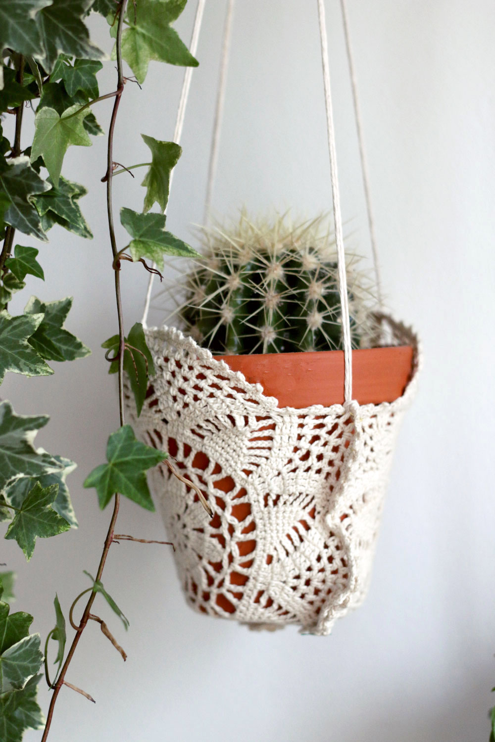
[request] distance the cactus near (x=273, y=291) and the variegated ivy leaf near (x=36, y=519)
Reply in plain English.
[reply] About 15.4 cm apart.
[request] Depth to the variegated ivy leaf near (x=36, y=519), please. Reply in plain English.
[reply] 32.5 cm, roughly.
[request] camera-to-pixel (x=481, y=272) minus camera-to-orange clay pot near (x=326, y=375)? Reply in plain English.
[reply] Pixel (x=481, y=272) sits 16.9 cm further back.
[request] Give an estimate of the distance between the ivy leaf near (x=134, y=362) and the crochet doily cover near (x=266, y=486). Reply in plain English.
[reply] roughly 8.6 cm
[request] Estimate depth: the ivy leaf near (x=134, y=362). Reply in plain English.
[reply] About 35.4 cm from the camera.
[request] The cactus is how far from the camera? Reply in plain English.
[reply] That's 38.8 cm.
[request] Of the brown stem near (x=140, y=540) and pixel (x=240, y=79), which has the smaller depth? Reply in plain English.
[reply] It's the brown stem near (x=140, y=540).
